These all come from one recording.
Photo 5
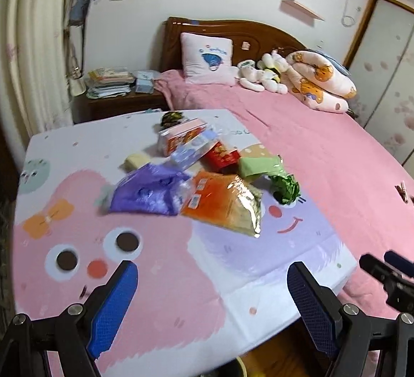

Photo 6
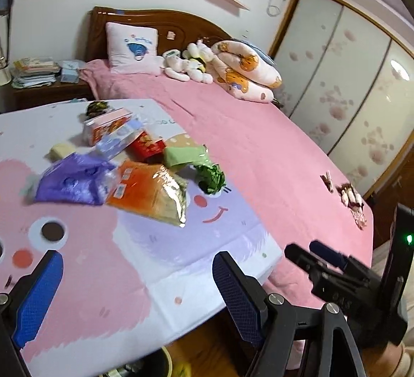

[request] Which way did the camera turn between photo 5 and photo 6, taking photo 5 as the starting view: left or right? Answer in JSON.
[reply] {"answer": "right"}
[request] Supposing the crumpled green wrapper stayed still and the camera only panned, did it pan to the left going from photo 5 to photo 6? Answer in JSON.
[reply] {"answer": "no"}
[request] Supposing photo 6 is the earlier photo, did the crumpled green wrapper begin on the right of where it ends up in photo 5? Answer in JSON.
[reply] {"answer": "no"}
